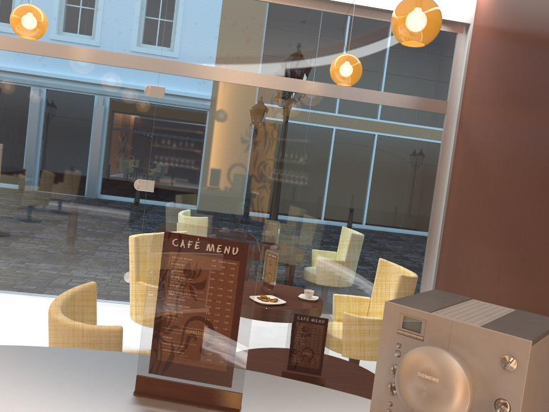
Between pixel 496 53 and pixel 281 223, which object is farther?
pixel 281 223

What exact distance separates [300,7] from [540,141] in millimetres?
2865

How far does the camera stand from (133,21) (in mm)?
5710

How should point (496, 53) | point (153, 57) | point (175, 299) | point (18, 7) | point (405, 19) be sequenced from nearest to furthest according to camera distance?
point (175, 299) < point (405, 19) < point (18, 7) < point (496, 53) < point (153, 57)

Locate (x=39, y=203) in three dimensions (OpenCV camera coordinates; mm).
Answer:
(-2458, -23, 5768)

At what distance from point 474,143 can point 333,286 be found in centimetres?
216

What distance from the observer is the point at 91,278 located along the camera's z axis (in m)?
5.89

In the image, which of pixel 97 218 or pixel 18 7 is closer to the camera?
pixel 18 7

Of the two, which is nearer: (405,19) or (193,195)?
(405,19)

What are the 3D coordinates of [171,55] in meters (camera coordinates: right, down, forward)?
(-1.08, -1.58, 5.78)

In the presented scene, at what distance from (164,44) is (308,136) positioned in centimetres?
181

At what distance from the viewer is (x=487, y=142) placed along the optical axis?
211 inches

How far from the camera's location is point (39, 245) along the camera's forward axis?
5801 millimetres

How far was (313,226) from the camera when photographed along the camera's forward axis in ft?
20.0

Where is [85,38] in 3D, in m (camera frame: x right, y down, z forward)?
(-1.95, -1.73, 5.67)

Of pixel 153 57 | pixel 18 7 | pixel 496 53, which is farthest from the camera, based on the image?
pixel 153 57

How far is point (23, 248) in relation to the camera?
5.79 m

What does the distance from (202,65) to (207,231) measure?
4831 mm

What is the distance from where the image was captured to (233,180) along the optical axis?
595 cm

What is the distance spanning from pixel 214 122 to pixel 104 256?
185 cm

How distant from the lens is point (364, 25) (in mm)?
5960

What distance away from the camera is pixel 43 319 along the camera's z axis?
5127 mm

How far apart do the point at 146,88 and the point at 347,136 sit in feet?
7.27
